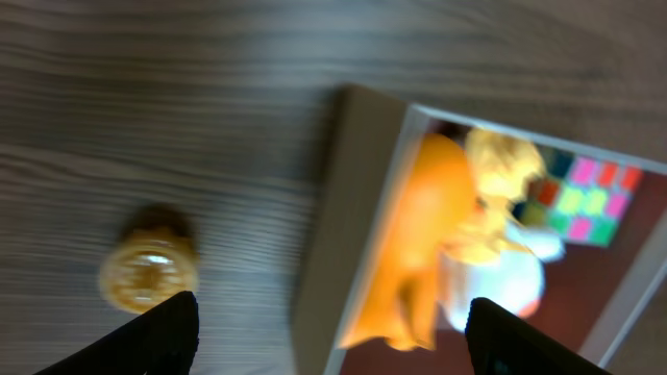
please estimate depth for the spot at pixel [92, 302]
Close to 22.2 cm.
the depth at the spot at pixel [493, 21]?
The depth is 21.4 cm.
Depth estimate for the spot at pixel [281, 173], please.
It's roughly 21.9 cm from the lens.
